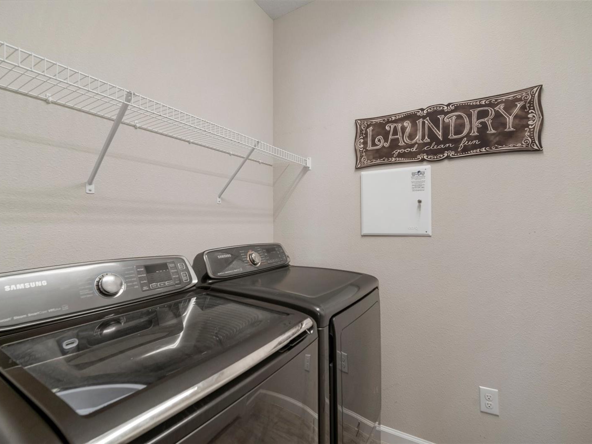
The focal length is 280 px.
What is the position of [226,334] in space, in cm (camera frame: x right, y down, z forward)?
(-18, 29, 71)

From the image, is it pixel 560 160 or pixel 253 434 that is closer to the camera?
pixel 253 434

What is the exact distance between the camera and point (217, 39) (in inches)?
65.7

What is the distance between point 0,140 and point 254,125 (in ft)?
4.33

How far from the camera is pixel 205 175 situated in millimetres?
1562

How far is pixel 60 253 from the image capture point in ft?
3.30

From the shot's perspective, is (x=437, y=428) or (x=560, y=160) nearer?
(x=560, y=160)

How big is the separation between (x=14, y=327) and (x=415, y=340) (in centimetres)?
171

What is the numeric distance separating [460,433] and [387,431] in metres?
0.40

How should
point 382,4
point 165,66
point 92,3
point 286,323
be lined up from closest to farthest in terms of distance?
1. point 286,323
2. point 92,3
3. point 165,66
4. point 382,4

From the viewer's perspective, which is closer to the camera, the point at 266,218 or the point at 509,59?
the point at 509,59

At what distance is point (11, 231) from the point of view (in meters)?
0.91

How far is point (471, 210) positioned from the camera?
145 centimetres

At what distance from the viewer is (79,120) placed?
1.06 meters

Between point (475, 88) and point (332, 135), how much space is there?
2.75 feet

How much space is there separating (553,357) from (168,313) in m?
1.67

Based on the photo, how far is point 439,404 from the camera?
151 cm

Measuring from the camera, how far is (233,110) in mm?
1764

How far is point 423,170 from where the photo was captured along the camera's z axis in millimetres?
1571

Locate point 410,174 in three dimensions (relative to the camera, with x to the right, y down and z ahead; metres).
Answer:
(0.67, -0.28, 1.61)

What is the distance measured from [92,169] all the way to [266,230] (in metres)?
1.16

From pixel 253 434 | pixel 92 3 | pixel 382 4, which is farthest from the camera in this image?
pixel 382 4

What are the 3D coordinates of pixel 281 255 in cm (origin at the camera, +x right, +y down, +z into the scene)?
(-8, 21, 170)
